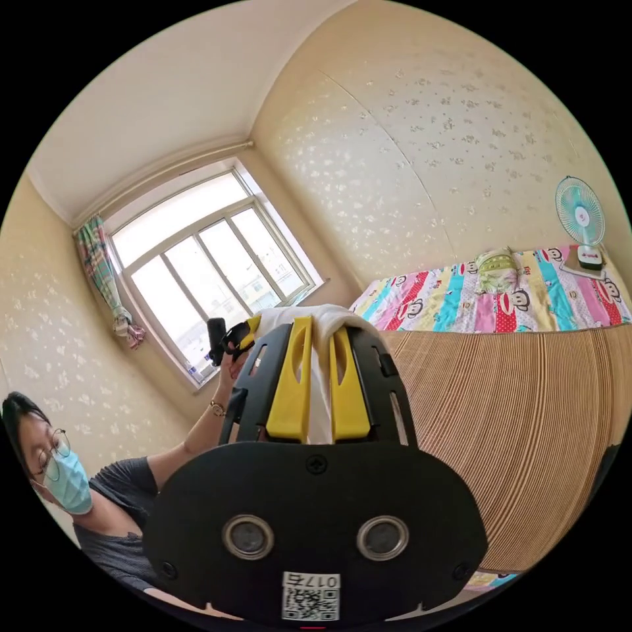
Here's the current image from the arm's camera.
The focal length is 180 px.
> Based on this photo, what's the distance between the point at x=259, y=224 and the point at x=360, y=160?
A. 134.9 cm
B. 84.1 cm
A.
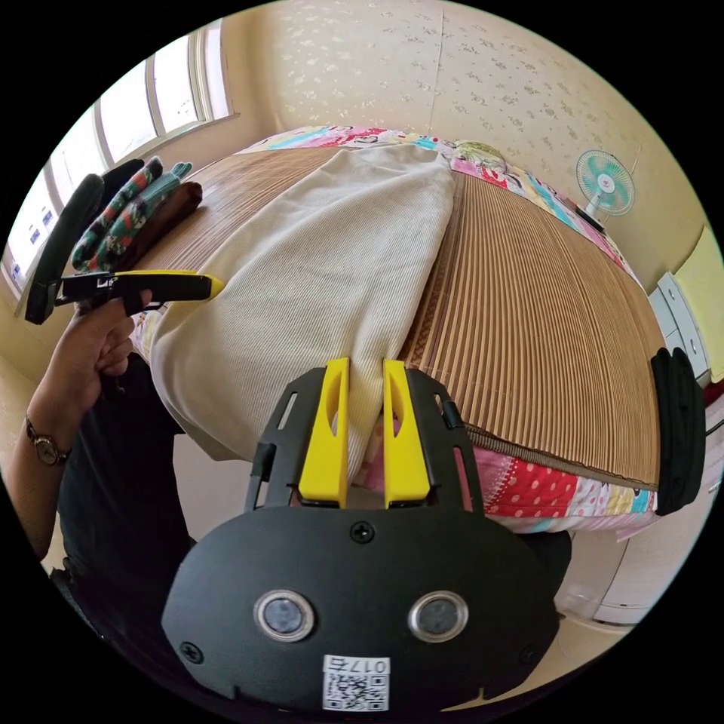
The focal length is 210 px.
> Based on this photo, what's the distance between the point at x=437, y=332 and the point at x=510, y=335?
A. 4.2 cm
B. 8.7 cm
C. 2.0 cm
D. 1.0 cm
B.
